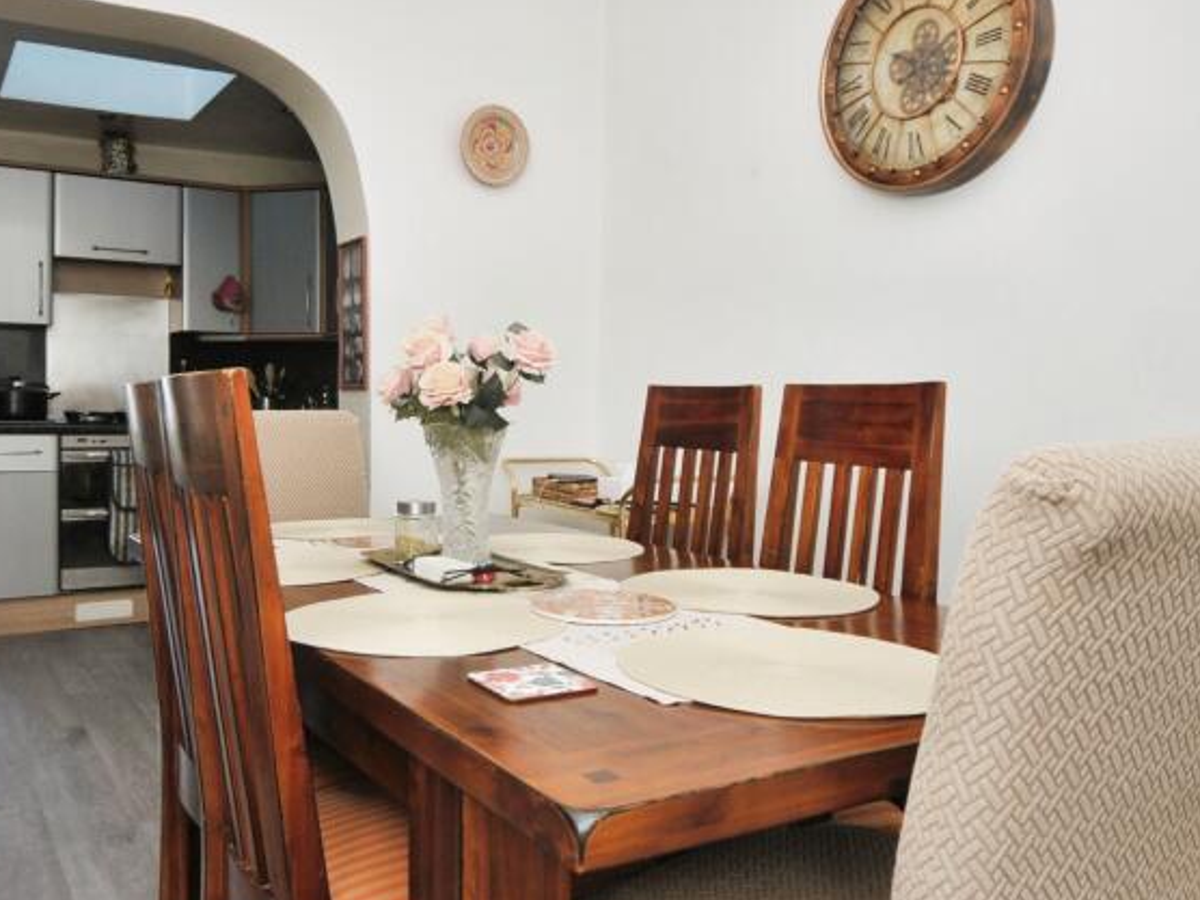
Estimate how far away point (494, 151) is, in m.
3.517
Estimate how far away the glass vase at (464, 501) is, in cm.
181.5
